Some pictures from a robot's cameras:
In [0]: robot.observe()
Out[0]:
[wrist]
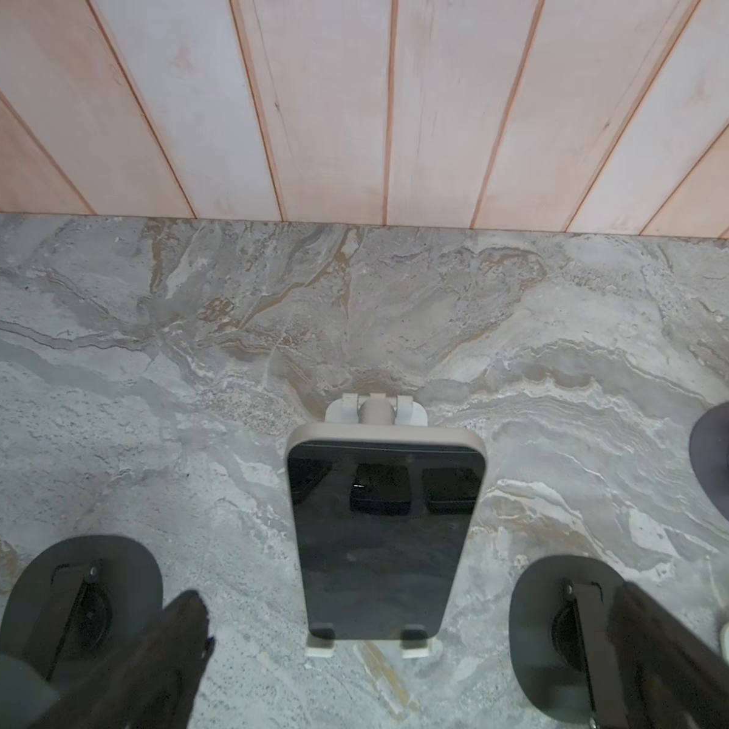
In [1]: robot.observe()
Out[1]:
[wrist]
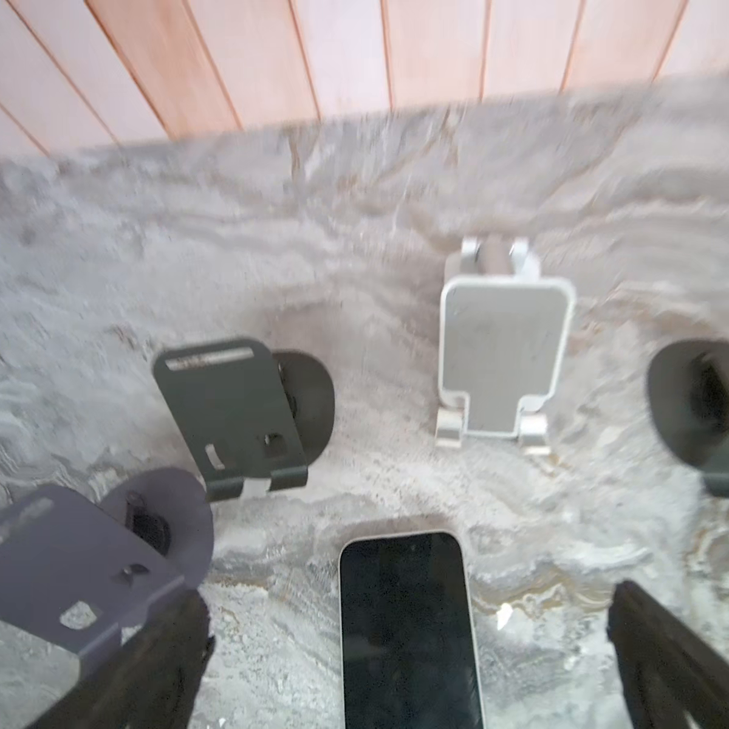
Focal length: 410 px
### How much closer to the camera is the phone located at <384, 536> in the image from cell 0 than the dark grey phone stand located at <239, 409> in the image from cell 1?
4.7 centimeters

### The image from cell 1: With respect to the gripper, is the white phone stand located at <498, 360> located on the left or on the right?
right

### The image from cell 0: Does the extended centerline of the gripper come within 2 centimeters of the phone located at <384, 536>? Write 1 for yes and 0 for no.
0

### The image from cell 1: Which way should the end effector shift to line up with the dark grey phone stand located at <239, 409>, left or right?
left

